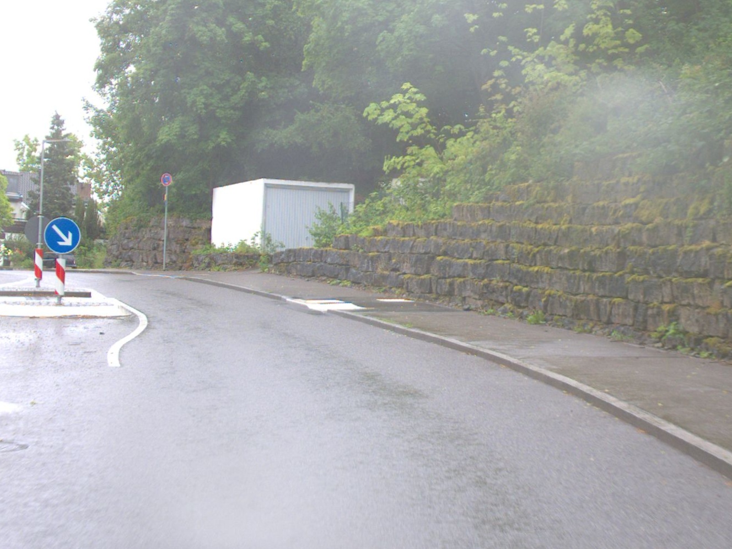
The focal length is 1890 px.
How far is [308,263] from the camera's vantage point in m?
49.4

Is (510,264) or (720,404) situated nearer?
(720,404)

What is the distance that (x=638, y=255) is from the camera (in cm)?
2684

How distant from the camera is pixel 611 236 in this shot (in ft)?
92.2

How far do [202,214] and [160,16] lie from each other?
24.1 feet

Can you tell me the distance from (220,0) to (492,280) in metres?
31.4

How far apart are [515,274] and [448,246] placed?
4.86m

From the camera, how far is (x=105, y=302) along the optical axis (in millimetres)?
35349

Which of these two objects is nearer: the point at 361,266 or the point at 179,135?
the point at 361,266

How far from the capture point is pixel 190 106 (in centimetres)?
7045

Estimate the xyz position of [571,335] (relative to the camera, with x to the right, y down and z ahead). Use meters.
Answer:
(2.99, 0.87, 27.32)

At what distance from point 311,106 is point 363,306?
107ft

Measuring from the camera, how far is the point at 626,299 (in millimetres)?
27095

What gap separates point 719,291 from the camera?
74.8ft

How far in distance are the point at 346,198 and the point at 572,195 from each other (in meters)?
28.0

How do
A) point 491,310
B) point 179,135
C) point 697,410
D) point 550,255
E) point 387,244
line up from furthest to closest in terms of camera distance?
point 179,135 → point 387,244 → point 491,310 → point 550,255 → point 697,410

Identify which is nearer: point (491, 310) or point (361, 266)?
point (491, 310)

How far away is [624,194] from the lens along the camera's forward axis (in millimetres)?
28621

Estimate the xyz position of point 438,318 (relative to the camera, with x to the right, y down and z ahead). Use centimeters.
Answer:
(120, 73, 3121)

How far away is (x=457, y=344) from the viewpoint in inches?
1012

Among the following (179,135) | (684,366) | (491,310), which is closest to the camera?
(684,366)

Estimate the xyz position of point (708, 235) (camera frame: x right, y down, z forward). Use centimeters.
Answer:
(435, -50, 2393)

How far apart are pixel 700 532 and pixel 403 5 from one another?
40458 mm
